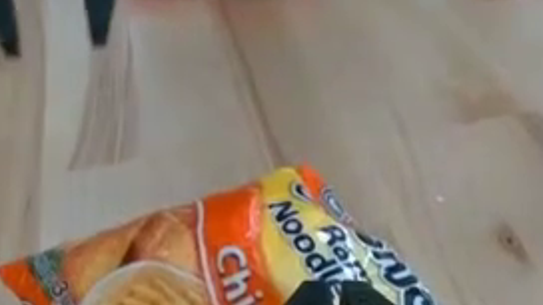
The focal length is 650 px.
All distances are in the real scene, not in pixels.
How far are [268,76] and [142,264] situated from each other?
161 mm

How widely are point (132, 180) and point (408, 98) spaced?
13.1cm

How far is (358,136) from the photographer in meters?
0.284

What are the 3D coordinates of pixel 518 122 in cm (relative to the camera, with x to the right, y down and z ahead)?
(11.0, -1.3, 28.7)

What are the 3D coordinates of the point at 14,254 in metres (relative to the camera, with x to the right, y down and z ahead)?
(-0.096, 0.038, 0.243)

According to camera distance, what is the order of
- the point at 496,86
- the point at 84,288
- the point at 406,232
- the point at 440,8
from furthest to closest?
the point at 440,8 → the point at 496,86 → the point at 406,232 → the point at 84,288

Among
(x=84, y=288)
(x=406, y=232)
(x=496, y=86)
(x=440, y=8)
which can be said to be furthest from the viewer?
(x=440, y=8)

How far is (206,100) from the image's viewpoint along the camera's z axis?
1.026 ft

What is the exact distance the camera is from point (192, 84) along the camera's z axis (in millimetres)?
324

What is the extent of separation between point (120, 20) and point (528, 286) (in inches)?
10.41

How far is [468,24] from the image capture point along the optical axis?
0.352 m

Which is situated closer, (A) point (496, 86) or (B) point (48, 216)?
(B) point (48, 216)

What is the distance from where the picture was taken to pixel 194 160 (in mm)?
279

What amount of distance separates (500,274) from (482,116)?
0.300 feet

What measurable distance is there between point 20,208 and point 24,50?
127 millimetres

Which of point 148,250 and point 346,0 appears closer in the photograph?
point 148,250

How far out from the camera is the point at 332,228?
189mm

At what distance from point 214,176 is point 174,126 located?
41 mm

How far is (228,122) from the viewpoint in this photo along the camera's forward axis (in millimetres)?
298

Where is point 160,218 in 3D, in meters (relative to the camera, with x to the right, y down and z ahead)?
(-0.033, 0.020, 0.193)

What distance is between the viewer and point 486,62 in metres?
0.325

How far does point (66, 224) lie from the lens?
25.4cm
